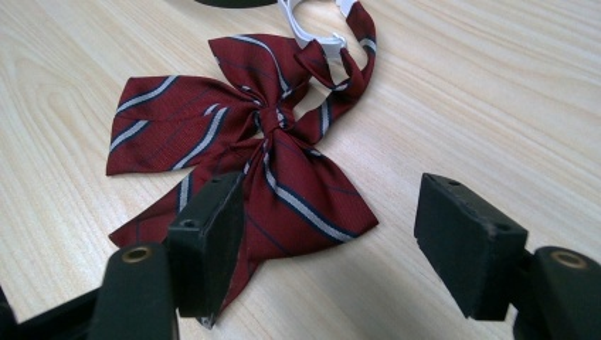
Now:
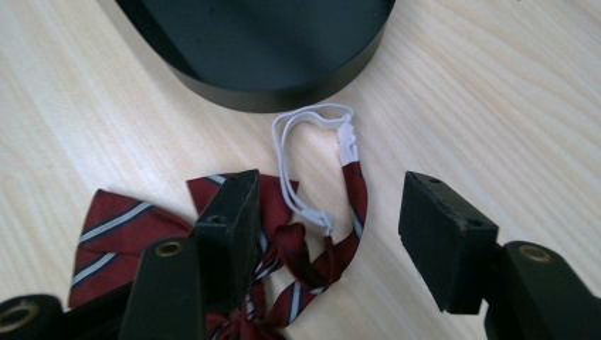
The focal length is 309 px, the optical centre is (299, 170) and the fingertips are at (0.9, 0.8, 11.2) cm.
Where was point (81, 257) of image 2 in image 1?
[118, 123]
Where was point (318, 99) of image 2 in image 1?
out of view
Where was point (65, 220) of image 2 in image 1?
[103, 112]
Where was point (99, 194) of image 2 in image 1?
[131, 81]
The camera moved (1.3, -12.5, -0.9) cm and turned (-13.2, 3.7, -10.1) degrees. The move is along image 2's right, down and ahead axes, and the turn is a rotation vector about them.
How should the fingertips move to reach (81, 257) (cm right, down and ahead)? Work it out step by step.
In image 1: (118, 123)
Lens distortion: small
With the camera's turn undone = (118, 123) rotated by (13.2, -3.7, 10.1) degrees = (93, 5)
Shift in y = 5 - 257 = -252 px
Pixels from centre = 5 - 170 = -165 px
Depth = (focal length * move down - pixels from centre * move ahead) / shift = (309 * (-12.5) - (-165) * (-0.9)) / (-252) = (-3862.5 - 148.5) / (-252) = -4011 / (-252) = 15.9 cm
Right of the camera = (x - centre x) * depth / focal length = (81 - 299) * 15.9 / 309 = -11.2 cm
Down from the camera = (y - centre y) * depth / focal length = (257 - 170) * 15.9 / 309 = 4.5 cm
Offset = (right, down, depth) - fingertips = (-11.2, 4.5, 15.9) - (0.9, 0.8, 11.2) = (-12.1, 3.7, 4.7) cm
Would closing now pinch that exact spot? no
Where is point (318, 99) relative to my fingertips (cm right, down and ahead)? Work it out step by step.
In image 1: out of view, so can't triangulate
Depth: about 18.1 cm
Right of the camera = (x - centre x) * depth / focal length = (318 - 299) * 18.1 / 309 = 1.1 cm
Down from the camera = (y - centre y) * depth / focal length = (99 - 170) * 18.1 / 309 = -4.2 cm
Offset = (right, down, depth) - fingertips = (1.1, -4.2, 18.1) - (0.9, 0.8, 11.2) = (0.2, -5.0, 6.9) cm
Would closing now pinch that exact spot? no
